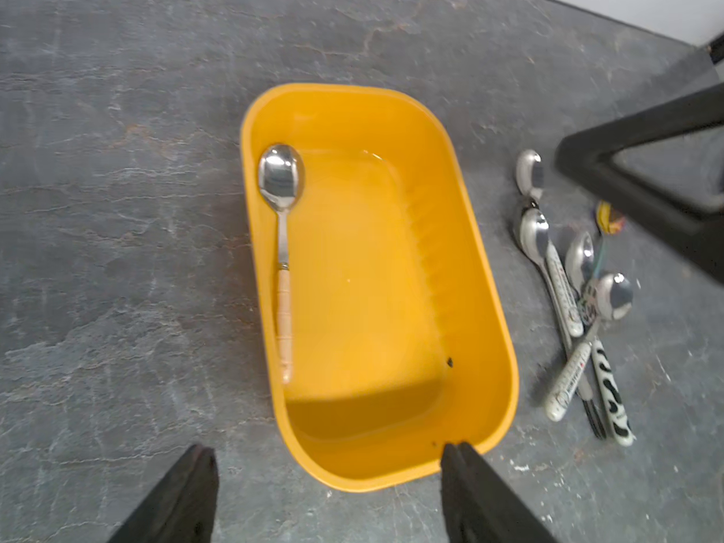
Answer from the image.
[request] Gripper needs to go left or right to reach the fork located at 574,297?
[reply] right
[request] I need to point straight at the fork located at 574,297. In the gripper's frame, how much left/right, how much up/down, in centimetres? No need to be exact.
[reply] 25 centimetres right, 13 centimetres down
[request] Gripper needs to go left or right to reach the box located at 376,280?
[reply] right
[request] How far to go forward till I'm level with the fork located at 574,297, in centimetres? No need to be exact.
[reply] approximately 26 centimetres
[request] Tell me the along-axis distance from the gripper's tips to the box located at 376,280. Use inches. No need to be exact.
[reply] approximately 8 inches
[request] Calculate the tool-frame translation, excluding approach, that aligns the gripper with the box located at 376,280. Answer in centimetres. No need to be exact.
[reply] 4 centimetres right, 8 centimetres down
